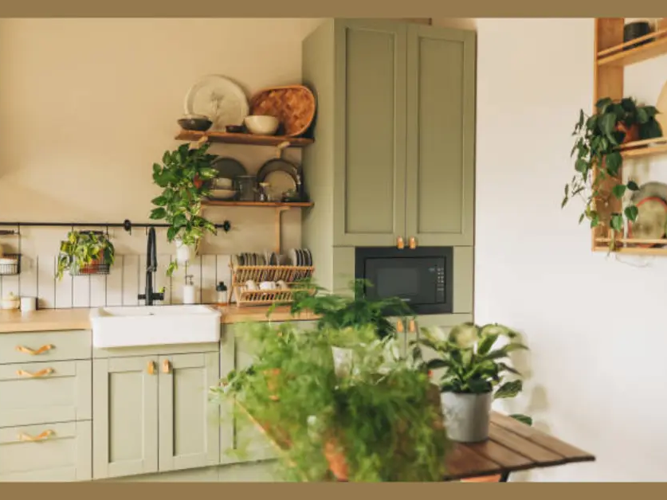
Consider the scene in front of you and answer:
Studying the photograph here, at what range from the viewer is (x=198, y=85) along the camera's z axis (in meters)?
4.13

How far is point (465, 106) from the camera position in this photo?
13.5ft

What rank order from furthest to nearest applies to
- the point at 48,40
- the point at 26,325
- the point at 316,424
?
the point at 48,40
the point at 26,325
the point at 316,424

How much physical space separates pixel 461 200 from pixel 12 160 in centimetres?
243

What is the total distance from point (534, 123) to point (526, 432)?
6.58ft

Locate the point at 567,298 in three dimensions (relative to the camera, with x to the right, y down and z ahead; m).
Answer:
(1.06, 0.22, 3.25)

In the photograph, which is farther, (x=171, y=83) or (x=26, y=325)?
(x=171, y=83)

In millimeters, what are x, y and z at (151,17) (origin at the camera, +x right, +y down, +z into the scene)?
(-1004, -1285, 4042)

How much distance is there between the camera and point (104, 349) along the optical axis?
11.2 ft

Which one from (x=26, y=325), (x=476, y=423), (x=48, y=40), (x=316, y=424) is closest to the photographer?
(x=316, y=424)

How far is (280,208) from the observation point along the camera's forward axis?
4.21 metres

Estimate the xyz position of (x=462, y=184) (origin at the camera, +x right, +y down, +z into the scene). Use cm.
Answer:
(74, -38, 413)

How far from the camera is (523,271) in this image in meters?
3.62

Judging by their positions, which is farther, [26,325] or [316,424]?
[26,325]

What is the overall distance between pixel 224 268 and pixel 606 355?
7.17 feet

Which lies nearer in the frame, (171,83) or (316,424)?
(316,424)

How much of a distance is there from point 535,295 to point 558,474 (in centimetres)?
84

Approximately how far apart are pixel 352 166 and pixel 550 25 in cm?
121

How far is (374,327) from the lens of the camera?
1945 mm

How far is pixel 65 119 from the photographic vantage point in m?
3.92

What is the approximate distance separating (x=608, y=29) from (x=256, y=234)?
224 cm

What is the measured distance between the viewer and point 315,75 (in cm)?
415

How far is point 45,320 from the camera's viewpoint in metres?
3.40
